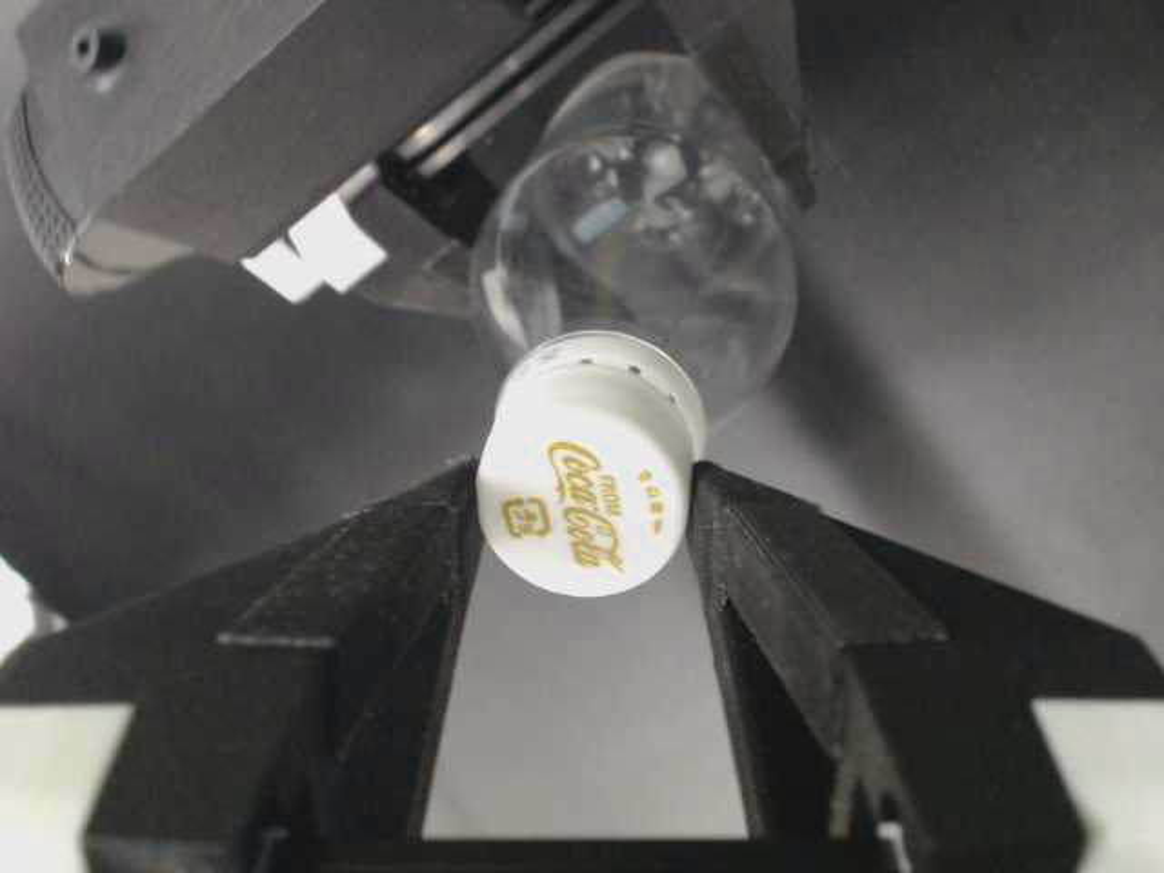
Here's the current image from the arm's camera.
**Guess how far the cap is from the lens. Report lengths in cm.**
15.7 cm

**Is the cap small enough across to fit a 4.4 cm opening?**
yes

